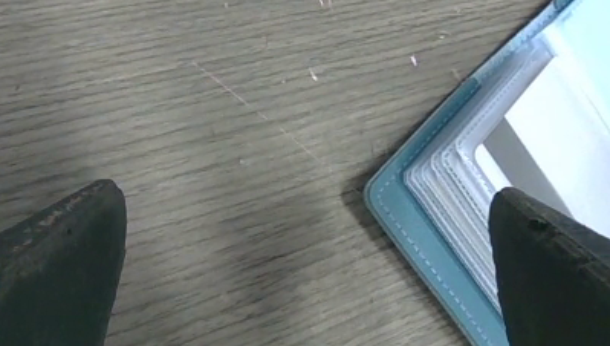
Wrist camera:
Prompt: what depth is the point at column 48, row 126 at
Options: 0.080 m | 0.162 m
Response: 0.162 m

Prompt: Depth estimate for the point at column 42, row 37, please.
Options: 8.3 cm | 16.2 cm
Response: 16.2 cm

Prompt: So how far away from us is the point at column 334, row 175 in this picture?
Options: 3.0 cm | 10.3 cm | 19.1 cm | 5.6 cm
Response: 19.1 cm

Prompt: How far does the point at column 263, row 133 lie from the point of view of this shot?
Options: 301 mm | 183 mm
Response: 183 mm

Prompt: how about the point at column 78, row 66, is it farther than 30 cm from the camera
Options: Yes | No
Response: No

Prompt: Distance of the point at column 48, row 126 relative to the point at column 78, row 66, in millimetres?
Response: 17 mm

